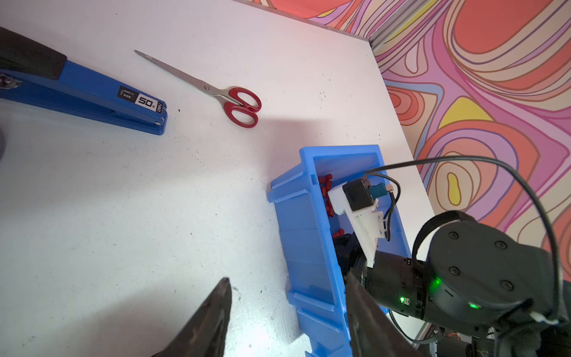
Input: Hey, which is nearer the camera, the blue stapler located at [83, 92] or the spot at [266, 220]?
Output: The blue stapler located at [83, 92], it seems.
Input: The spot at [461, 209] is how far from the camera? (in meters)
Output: The depth is 0.601 meters.
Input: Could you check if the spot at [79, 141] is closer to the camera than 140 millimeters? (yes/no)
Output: no
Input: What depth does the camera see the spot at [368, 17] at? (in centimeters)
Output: About 60.1 centimeters from the camera.
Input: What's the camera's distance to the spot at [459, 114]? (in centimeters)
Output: Somewhere near 56.5 centimeters.
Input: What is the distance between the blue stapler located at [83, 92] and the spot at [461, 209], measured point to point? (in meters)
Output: Approximately 0.846 meters.
